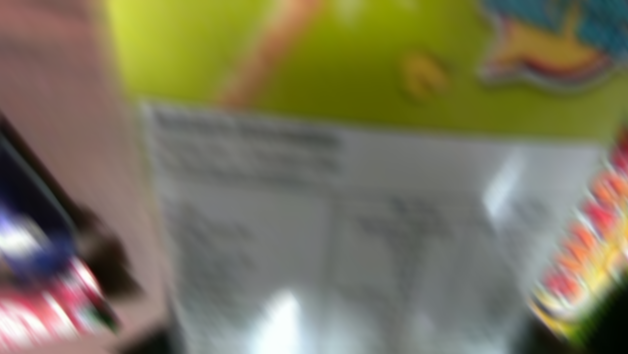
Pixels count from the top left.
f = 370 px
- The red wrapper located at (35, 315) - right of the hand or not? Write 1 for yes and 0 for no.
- 0
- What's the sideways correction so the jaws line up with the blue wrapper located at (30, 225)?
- left: 13.4cm
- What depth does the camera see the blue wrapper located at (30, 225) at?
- ~15.1cm
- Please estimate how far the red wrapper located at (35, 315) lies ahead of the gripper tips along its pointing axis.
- ~5.4cm
